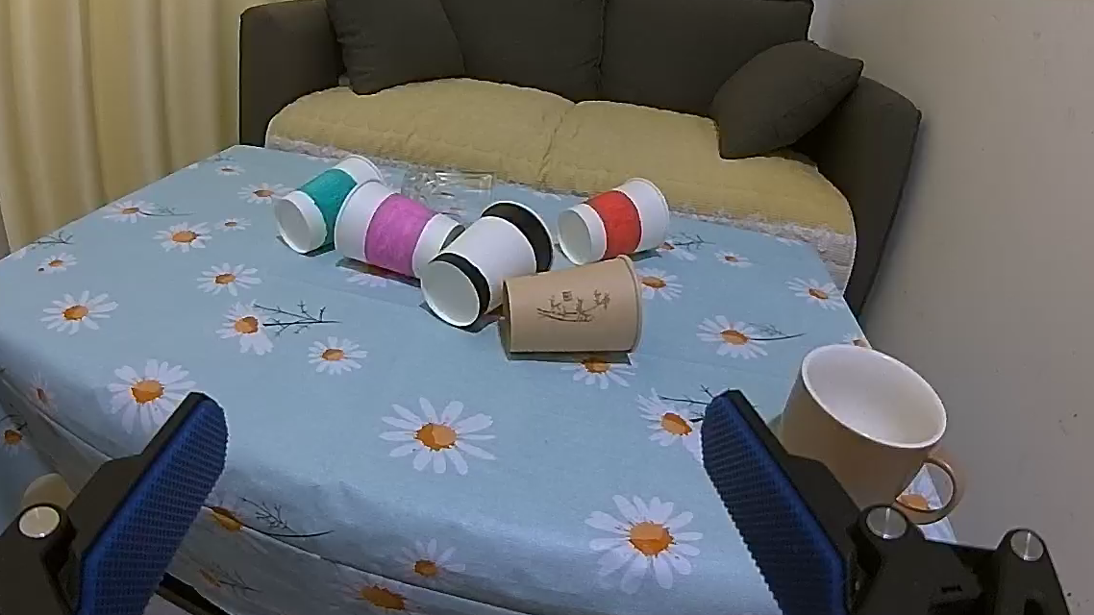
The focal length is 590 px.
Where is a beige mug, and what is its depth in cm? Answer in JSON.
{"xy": [827, 421], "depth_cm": 25.1}
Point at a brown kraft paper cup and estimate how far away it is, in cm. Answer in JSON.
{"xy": [586, 308], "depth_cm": 38.1}
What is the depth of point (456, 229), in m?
0.475
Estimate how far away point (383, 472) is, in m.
0.297
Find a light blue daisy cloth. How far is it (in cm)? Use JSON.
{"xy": [442, 516], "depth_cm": 27.3}
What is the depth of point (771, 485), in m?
0.080
